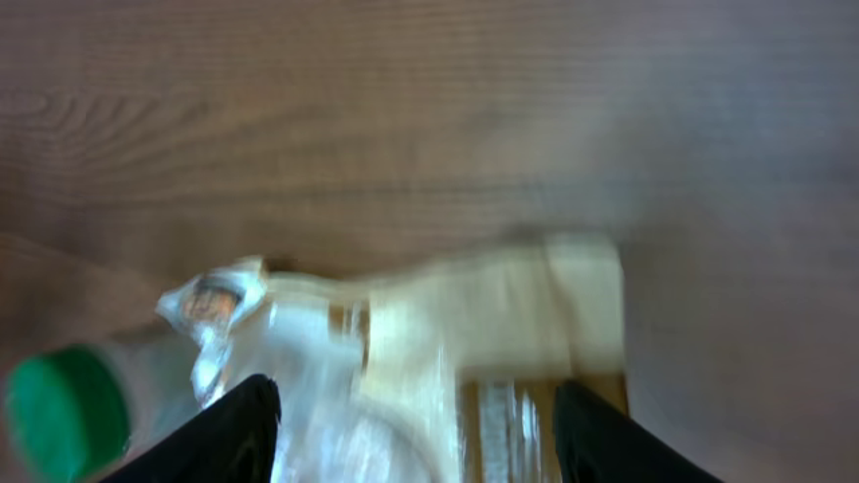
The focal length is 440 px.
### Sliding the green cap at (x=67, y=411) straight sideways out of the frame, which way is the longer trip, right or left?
right

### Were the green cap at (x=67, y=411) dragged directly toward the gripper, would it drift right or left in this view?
right

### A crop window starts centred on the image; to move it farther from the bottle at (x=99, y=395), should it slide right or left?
right

